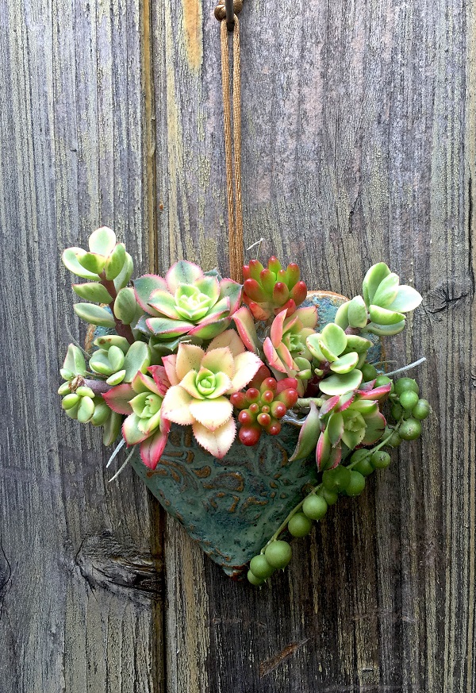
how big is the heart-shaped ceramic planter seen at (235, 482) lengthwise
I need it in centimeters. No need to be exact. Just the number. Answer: 14
